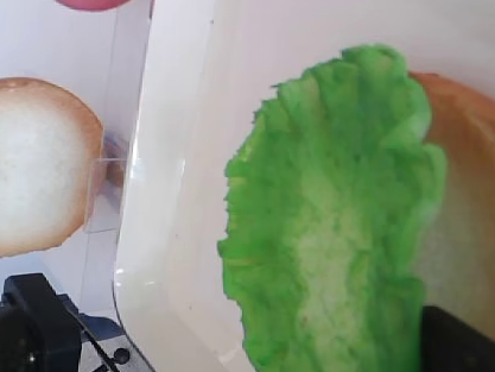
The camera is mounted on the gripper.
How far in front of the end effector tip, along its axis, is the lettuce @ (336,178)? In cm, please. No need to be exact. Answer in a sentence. Along where the gripper points, the separation between its tips and the lettuce @ (336,178) is 1 cm.
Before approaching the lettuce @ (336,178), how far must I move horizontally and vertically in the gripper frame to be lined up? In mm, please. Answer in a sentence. Move the gripper 25 mm to the right and 33 mm up.
